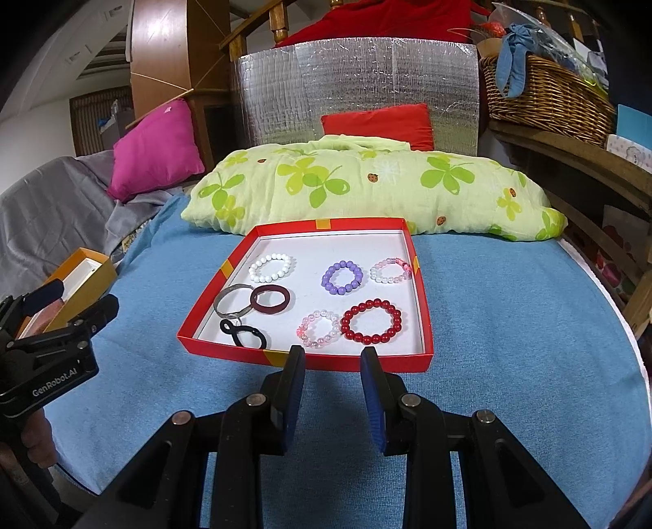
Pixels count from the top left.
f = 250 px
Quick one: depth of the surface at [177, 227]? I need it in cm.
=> ~54.7 cm
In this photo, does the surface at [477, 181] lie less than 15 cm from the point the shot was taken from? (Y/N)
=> N
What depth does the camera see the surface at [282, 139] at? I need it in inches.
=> ~36.7 in
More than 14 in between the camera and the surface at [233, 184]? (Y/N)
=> Y
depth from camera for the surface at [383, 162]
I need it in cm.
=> ~41.6 cm
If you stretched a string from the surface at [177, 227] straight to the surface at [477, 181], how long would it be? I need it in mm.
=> ~684 mm
